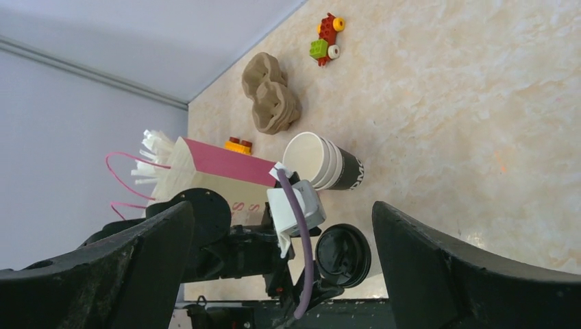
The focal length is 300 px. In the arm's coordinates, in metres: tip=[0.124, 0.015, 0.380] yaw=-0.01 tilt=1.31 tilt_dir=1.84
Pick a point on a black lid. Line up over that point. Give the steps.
Black lid: at (342, 250)
Going straight down, the gripper lands at: (480, 243)
Error right in the picture ≈ -0.146 m
Error up in the picture ≈ -0.008 m
Picture right, in the arm's axes = (cos(yaw), sin(yaw)) = (cos(-0.01), sin(-0.01)) = (1.000, -0.010)
Picture up, in the arm's axes = (-sin(yaw), cos(yaw)) = (0.010, 1.000)
Move = error right × picture right + error up × picture up = -0.146 × (1.000, -0.010) + (-0.008) × (0.010, 1.000) = (-0.146, -0.007) m
Target = tip + move = (0.124, 0.015) + (-0.146, -0.007) = (-0.022, 0.008) m
Length of the move = √((-0.146)² + (-0.007)²) = 0.146 m
Lined up to begin with (within 0.02 m)? 0.146 ≥ 0.02, so no
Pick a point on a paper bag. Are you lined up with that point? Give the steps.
Paper bag: at (208, 167)
Going straight down, the gripper lands at: (480, 243)
Error right in the picture ≈ -0.287 m
Error up in the picture ≈ 0.114 m
Picture right, in the arm's axes = (cos(yaw), sin(yaw)) = (cos(-0.01), sin(-0.01)) = (1.000, -0.010)
Picture up, in the arm's axes = (-sin(yaw), cos(yaw)) = (0.010, 1.000)
Move = error right × picture right + error up × picture up = -0.287 × (1.000, -0.010) + 0.114 × (0.010, 1.000) = (-0.286, 0.117) m
Target = tip + move = (0.124, 0.015) + (-0.286, 0.117) = (-0.162, 0.132) m
Length of the move = √((-0.286)² + 0.117²) = 0.309 m
Lined up (within 0.02 m)? 0.309 ≥ 0.02, so no
